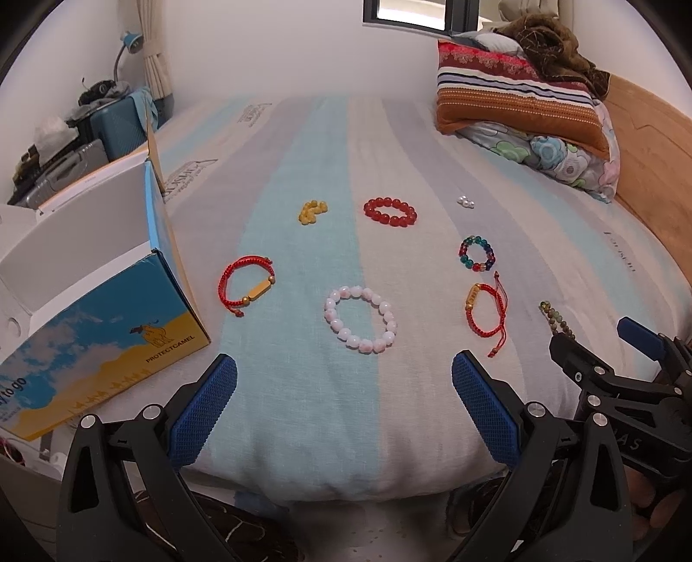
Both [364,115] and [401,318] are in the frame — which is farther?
[364,115]

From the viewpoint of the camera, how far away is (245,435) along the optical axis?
17.6 cm

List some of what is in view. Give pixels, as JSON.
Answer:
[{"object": "red bead bracelet", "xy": [389, 212]}, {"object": "wooden bead bracelet", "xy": [555, 321]}, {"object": "open blue-yellow box", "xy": [93, 303]}, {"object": "multicolour bracelet", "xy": [476, 253]}, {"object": "wooden headboard", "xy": [649, 142]}, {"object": "pink-white bead bracelet", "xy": [360, 318]}]

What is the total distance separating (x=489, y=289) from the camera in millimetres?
281

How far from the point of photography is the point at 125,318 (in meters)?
0.14

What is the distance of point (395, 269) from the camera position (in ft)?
0.98

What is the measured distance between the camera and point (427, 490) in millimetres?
169

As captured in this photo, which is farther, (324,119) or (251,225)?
(324,119)

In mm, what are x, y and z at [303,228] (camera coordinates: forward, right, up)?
(342, -53, 74)

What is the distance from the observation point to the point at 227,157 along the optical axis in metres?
0.56

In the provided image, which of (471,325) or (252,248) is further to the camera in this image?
(252,248)

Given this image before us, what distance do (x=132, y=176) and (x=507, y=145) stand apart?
1.03m

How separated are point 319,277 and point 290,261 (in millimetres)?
42

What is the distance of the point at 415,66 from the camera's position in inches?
35.35

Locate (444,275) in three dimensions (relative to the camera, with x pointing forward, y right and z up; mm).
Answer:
(294, 118, 10)

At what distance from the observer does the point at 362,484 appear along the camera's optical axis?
16.6 cm

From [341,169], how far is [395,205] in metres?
0.17

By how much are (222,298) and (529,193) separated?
2.247ft
